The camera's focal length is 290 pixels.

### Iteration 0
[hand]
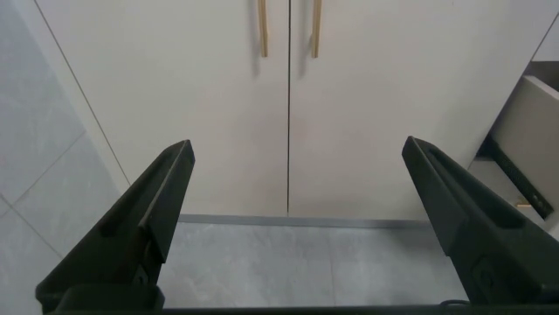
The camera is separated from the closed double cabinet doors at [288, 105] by 542 mm.
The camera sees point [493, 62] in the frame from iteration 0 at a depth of 472 mm.

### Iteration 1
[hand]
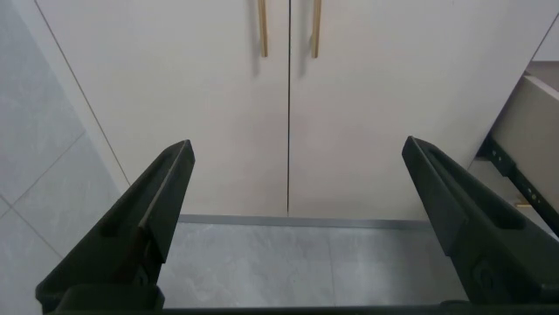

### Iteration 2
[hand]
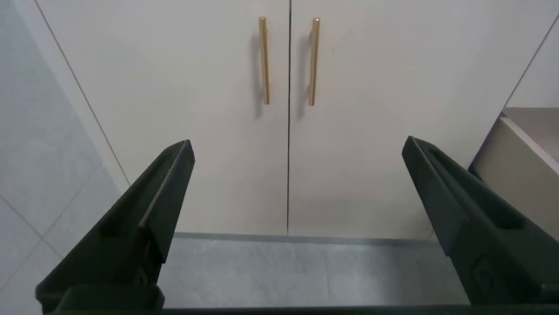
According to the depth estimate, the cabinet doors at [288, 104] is 559 mm from the camera.
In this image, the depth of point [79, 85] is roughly 519 mm.
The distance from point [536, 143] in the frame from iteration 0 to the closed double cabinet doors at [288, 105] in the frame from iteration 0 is 434 mm.
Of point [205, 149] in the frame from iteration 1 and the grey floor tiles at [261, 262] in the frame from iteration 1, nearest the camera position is point [205, 149] in the frame from iteration 1.
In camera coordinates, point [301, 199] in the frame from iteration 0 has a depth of 715 mm.
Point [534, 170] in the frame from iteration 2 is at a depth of 478 mm.
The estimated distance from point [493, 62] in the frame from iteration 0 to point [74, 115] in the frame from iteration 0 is 782 mm.
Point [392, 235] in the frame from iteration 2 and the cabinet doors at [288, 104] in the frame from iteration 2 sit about 508 mm from each other.
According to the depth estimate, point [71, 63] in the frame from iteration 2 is 492 mm from the camera.
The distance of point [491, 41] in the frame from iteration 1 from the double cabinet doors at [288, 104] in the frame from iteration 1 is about 350 mm.
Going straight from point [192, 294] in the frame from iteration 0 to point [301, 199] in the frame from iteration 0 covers 368 mm.
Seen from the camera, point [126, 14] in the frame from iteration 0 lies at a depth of 439 mm.
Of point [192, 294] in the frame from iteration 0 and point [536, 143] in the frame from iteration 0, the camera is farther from point [192, 294] in the frame from iteration 0.
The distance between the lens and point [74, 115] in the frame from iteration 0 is 559 mm.
